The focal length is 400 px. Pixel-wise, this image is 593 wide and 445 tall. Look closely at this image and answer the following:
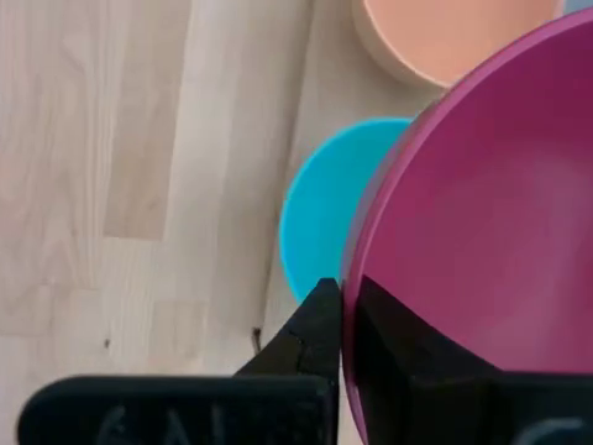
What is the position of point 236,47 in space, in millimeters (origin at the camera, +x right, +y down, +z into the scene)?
(-52, -152, 348)

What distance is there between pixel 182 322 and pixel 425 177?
290 mm

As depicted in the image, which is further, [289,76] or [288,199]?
[289,76]

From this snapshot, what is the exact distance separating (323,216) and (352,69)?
135 mm

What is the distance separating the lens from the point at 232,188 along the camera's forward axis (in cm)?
35.4

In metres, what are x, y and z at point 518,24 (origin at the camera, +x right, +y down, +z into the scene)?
(0.165, -0.148, 0.295)

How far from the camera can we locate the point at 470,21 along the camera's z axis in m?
0.33

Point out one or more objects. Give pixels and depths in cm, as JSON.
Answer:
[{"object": "teal bowl", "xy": [321, 235], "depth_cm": 27.0}]

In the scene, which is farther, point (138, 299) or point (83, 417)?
point (138, 299)

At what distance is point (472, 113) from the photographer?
0.11 metres

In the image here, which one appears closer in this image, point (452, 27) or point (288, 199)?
point (288, 199)

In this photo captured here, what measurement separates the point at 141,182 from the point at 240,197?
0.08 m

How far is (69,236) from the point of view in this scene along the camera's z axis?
33.0cm

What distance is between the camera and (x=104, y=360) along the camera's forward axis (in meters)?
0.34

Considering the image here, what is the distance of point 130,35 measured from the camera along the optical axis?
33.1 centimetres

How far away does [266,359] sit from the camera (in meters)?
0.06

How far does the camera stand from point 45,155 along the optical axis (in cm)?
32.3

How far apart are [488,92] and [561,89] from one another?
0.077ft
